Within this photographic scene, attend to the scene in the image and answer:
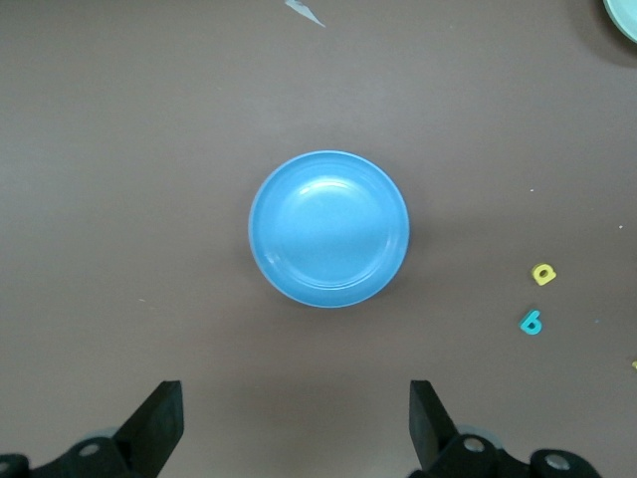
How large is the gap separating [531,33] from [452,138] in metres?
0.148

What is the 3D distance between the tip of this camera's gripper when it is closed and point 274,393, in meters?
0.423

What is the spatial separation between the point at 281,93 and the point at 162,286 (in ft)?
0.993

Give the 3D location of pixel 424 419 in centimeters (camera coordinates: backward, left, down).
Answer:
(-12.6, -3.4, 5.8)

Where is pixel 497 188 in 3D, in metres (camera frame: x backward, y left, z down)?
(-0.485, -0.222, -0.069)

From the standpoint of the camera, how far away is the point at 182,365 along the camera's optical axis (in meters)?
0.552

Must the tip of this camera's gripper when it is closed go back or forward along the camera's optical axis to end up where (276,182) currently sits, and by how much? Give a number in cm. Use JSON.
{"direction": "forward", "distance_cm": 31.4}

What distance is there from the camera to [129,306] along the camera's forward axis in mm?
538

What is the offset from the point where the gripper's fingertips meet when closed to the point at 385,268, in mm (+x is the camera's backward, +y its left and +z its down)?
(-329, -92, -30)

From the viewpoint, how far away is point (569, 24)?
1.462 ft

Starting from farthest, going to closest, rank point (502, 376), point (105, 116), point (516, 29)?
point (502, 376) → point (105, 116) → point (516, 29)

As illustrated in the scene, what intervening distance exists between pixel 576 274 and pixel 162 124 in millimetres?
570

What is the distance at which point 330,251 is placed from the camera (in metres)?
0.501

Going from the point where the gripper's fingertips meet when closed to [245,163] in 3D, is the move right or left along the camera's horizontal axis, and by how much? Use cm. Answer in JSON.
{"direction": "left", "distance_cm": 8.7}

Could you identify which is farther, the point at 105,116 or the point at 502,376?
the point at 502,376

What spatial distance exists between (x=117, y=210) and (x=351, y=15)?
38.7 centimetres

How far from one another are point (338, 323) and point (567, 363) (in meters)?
0.319

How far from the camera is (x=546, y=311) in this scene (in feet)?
1.680

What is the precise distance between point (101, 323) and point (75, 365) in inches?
3.25

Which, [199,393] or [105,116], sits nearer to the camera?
[105,116]

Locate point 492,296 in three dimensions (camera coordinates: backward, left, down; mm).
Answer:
(-511, -227, 70)

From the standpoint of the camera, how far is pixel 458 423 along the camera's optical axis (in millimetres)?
549

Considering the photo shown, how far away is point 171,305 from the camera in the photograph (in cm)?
53.5

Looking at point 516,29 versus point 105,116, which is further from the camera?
point 105,116

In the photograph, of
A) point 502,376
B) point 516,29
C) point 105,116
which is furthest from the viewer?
point 502,376

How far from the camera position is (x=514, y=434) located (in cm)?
54.8

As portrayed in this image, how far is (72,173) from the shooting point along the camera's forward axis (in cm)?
50.6
